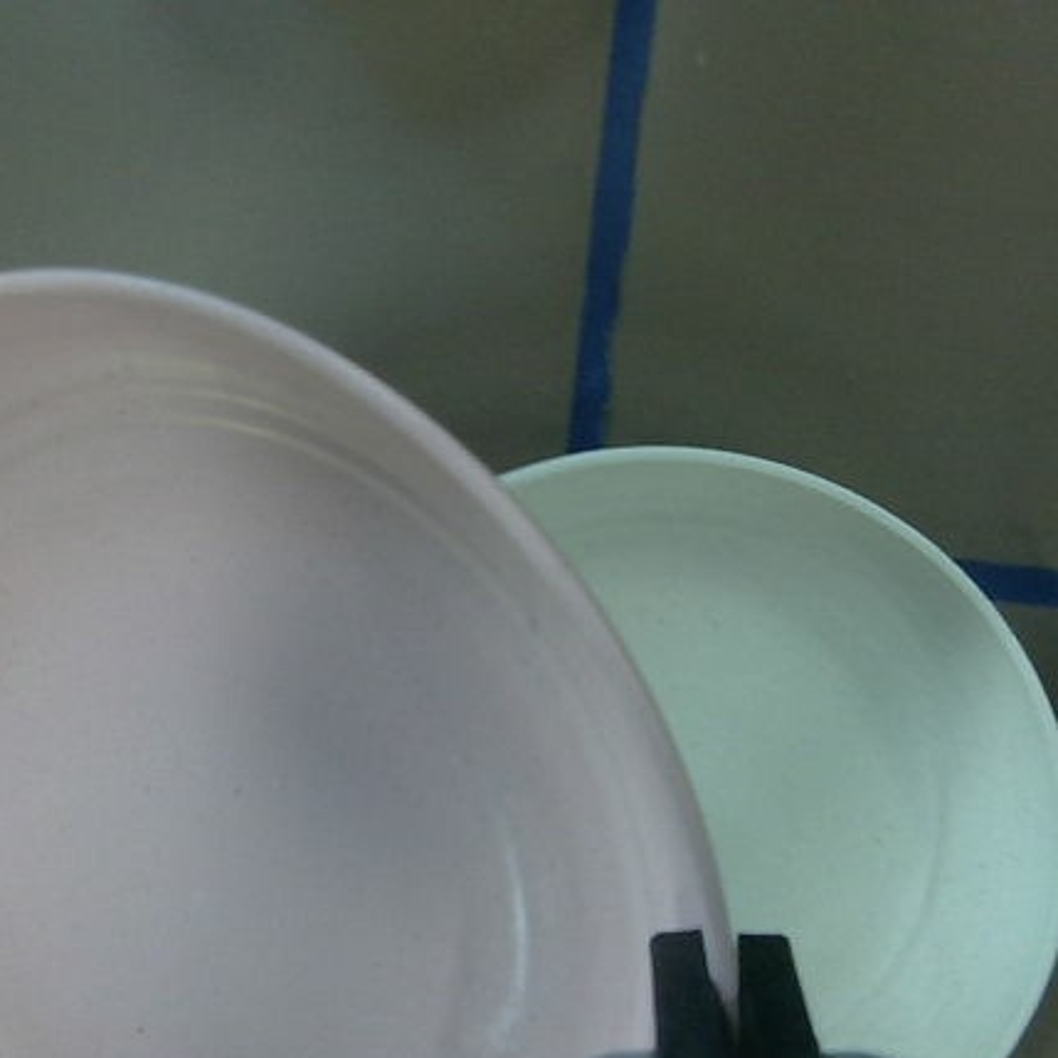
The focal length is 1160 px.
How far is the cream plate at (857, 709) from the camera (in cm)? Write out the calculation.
Real size ≈ 17.0 cm
Edge pixels: (706, 452), (1012, 1046)
Size in pixels = √((1012 − 706)² + (1046 − 452)²) = 668 px
Depth = focal length × real size / size in pixels = 1160 × 17.0 / 668 = 29.5 cm
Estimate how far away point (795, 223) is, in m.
0.283
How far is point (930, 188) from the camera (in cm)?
28.0
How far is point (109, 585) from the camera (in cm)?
19.7
